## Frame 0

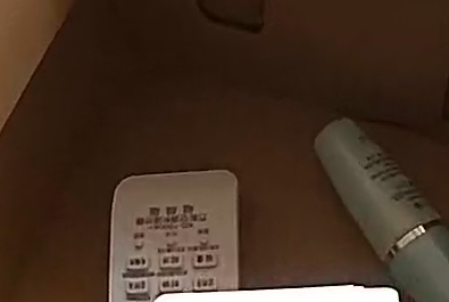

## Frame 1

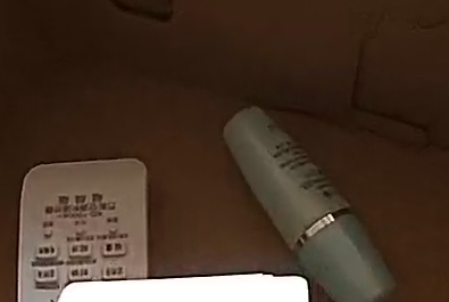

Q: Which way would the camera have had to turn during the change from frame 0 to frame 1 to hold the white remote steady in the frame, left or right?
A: left
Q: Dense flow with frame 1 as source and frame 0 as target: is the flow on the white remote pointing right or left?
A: right
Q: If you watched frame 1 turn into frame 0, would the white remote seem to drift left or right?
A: right
